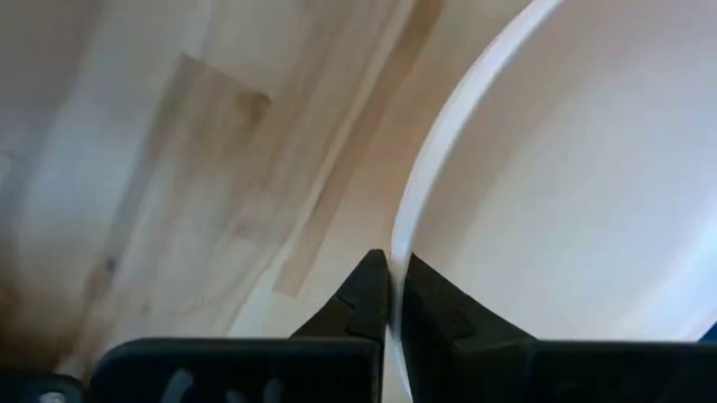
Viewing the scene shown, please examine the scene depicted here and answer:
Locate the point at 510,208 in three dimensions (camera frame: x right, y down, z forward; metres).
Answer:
(0.050, 0.001, 0.122)

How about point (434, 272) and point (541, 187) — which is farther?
point (541, 187)

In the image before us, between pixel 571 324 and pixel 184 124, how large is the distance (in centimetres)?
19.2

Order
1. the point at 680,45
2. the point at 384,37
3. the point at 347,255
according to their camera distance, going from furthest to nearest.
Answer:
the point at 347,255
the point at 384,37
the point at 680,45

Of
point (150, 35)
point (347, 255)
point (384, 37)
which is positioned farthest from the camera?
point (347, 255)

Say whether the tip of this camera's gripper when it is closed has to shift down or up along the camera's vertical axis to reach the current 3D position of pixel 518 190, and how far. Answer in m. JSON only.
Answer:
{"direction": "up", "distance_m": 0.024}

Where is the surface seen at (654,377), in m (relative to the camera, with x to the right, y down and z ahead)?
(0.030, 0.018, 0.037)

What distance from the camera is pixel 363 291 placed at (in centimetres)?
7.6

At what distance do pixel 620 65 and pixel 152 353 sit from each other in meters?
0.14

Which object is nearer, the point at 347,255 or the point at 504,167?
the point at 504,167

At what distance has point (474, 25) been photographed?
20.5cm

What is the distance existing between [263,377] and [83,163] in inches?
6.81

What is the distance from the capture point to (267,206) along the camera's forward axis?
0.20 metres

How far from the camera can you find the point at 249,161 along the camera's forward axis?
0.607 feet

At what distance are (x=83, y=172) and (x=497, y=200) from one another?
175 mm

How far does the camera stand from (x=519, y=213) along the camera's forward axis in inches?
4.87

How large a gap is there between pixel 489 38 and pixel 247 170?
15.7 cm

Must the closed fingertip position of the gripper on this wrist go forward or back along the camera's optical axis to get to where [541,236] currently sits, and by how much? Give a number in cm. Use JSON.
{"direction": "forward", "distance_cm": 2.2}

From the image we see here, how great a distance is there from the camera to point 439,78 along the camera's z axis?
0.21 m

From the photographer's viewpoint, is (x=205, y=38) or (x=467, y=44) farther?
(x=467, y=44)

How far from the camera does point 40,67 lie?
14.6 centimetres

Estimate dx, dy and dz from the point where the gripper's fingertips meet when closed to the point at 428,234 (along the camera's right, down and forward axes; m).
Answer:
(0.010, -0.010, 0.000)

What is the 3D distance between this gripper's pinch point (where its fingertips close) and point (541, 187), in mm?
59

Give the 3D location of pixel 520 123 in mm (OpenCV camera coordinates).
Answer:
(48, -25, 109)

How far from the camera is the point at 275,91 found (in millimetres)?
179

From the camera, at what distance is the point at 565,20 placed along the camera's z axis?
0.10 m

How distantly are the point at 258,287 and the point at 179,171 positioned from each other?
0.250 feet
